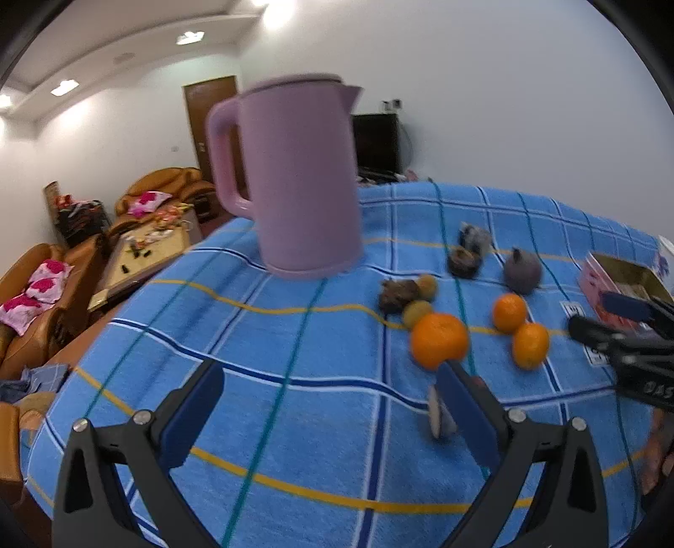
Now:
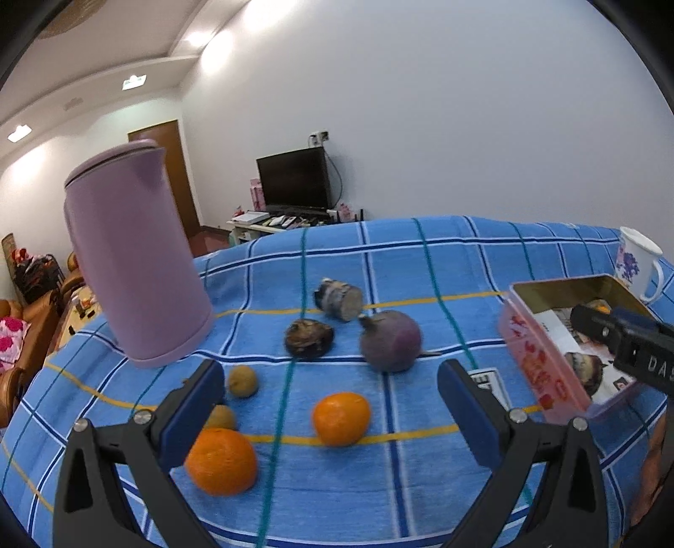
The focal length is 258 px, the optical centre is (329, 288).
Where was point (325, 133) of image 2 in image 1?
[398, 101]
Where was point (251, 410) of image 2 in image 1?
[439, 308]
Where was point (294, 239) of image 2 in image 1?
[429, 189]
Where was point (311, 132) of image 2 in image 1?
[384, 99]
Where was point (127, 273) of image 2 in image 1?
[318, 185]
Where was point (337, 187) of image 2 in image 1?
[406, 154]
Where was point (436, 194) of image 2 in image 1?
[501, 175]
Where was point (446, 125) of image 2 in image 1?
[517, 113]
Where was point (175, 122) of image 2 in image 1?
[232, 78]
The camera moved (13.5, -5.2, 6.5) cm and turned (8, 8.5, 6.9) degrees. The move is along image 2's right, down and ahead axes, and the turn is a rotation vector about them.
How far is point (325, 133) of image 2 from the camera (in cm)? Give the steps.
In image 1: (398, 101)
Lens distortion: too large to triangulate
Estimated depth ≈ 157.4 cm
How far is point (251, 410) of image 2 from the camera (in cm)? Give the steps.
In image 1: (439, 308)
Lens distortion: too large to triangulate
Estimated depth ≈ 18.1 cm
